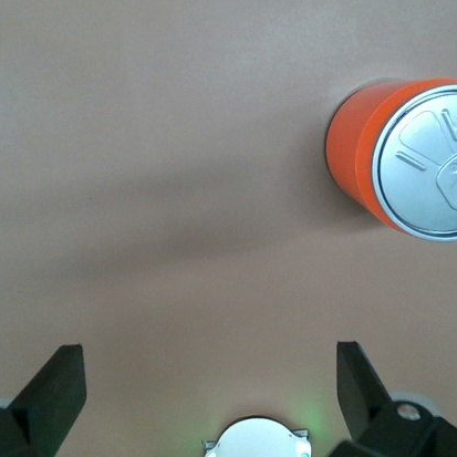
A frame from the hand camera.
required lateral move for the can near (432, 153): Right
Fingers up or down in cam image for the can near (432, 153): Up
